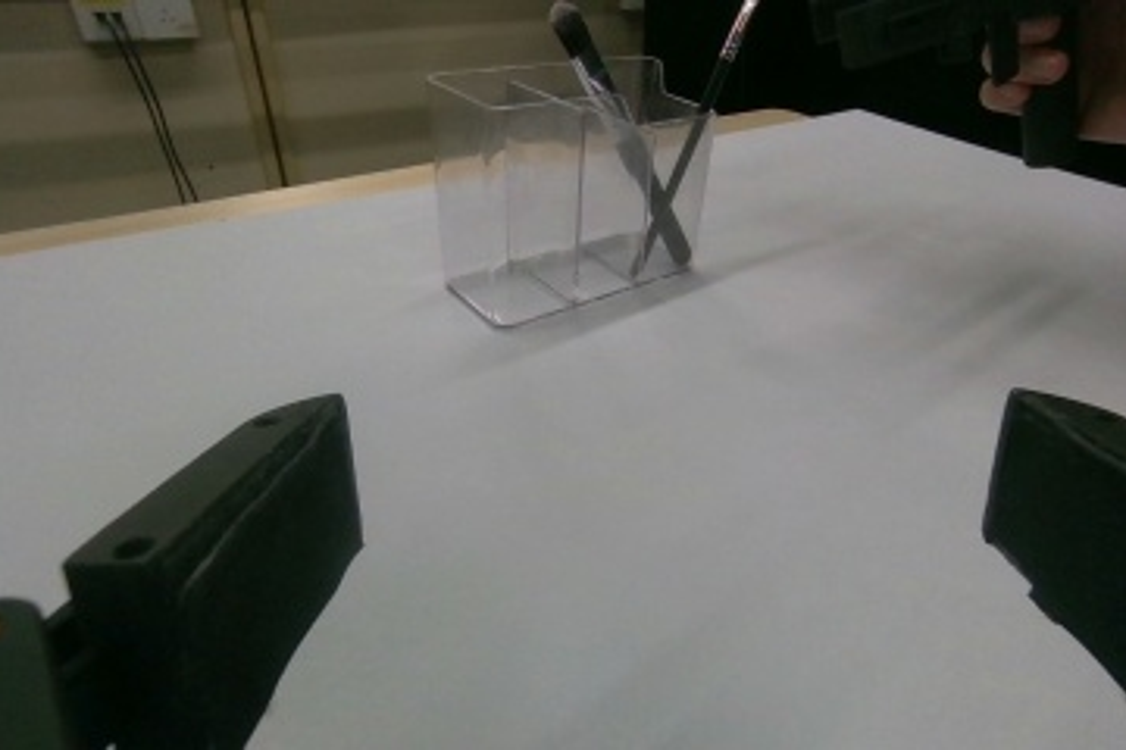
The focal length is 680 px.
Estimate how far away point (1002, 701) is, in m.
0.180
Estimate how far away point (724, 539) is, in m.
0.220
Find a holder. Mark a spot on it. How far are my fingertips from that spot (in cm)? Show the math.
Where the fingertips would meet: at (662, 420), depth ≈ 11.4 cm
Holder: at (505, 189), depth ≈ 27.6 cm
Ahead = object depth − fingertip depth = 27.6 − 11.4 = 16.2 cm
Right of the fingertips ≈ -5.0 cm
Down from the fingertips ≈ -8.3 cm
Total distance = √(ahead² + right² + down²) = √(16.2² + (-5.0)² + (-8.3)²) = 18.9 cm
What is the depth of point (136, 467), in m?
0.230
